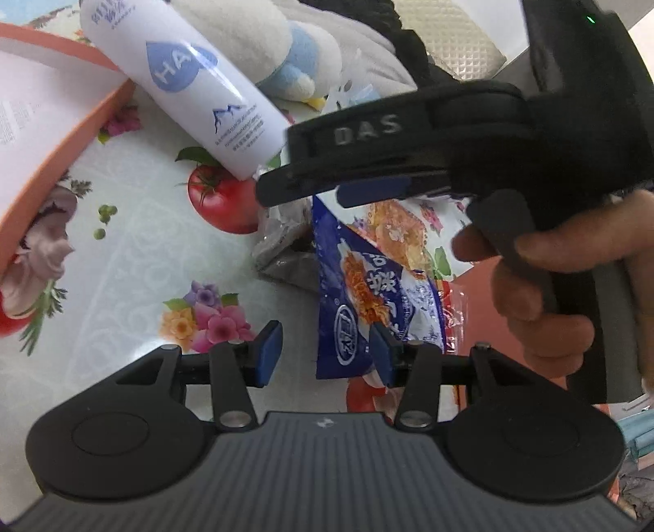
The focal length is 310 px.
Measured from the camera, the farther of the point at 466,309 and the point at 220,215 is the point at 466,309.
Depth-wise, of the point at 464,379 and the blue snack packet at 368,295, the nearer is the point at 464,379.
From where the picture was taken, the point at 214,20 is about 17.4 centimeters away.
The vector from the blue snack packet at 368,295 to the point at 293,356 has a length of 6.1 centimeters.
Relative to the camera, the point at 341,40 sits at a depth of 36.5 centimeters.
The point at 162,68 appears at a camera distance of 14.7 centimeters.
